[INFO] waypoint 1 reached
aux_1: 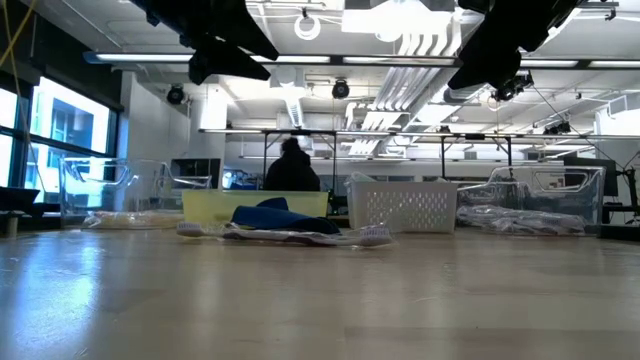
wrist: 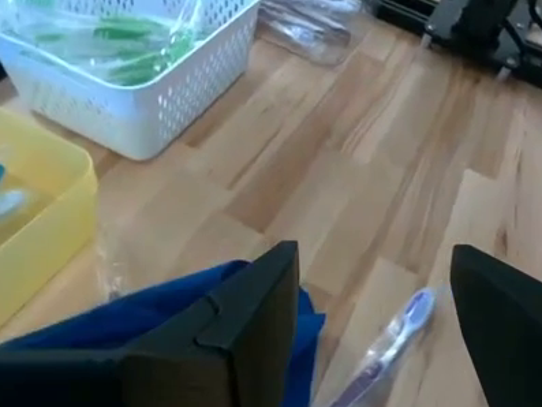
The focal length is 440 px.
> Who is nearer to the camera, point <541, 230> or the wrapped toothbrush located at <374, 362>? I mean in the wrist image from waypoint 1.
The wrapped toothbrush located at <374, 362>
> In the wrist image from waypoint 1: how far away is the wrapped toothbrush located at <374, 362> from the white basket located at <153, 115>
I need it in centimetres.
Around 23.8 cm
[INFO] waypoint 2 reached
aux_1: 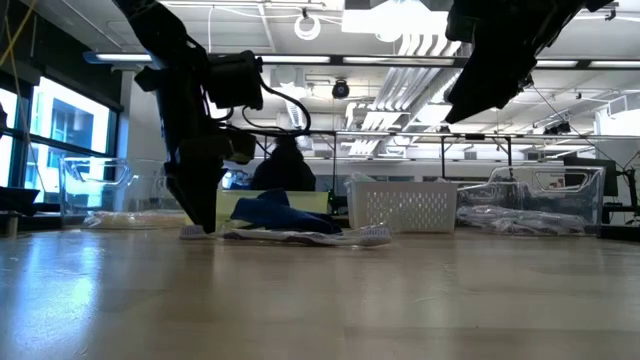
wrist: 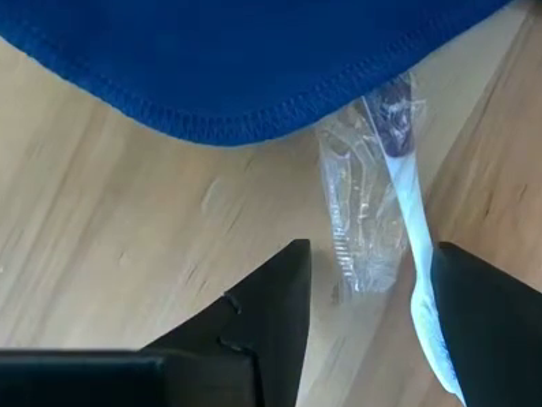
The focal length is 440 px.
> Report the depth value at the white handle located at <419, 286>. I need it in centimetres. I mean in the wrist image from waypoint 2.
Around 10.7 cm
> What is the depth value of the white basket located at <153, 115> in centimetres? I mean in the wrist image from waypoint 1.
Around 34.4 cm
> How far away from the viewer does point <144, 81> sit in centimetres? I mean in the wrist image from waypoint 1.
Around 38.9 cm
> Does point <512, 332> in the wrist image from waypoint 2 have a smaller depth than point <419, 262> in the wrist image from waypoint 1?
Yes
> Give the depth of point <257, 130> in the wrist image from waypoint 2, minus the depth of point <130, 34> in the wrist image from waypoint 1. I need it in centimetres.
-30.2 cm
